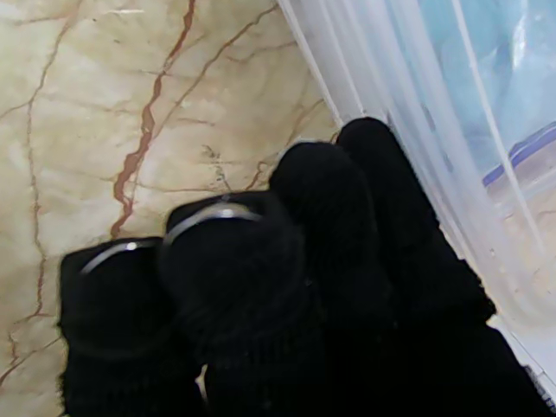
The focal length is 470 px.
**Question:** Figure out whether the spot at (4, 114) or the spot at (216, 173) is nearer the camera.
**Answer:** the spot at (4, 114)

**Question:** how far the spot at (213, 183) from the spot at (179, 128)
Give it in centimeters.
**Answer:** about 2.7 centimeters

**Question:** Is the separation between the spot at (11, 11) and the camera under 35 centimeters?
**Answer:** yes

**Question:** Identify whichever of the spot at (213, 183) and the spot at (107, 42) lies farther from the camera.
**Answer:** the spot at (213, 183)

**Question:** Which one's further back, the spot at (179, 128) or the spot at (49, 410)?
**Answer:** the spot at (49, 410)

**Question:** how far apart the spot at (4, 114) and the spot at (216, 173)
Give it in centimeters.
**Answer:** about 6.9 centimeters

